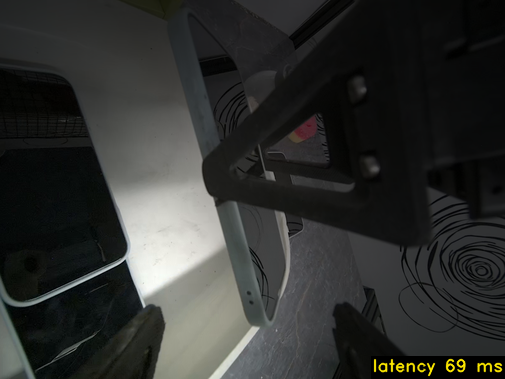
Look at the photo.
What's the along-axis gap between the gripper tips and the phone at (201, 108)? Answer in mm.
Roughly 43 mm
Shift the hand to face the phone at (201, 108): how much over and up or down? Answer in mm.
Left 21 mm, up 76 mm
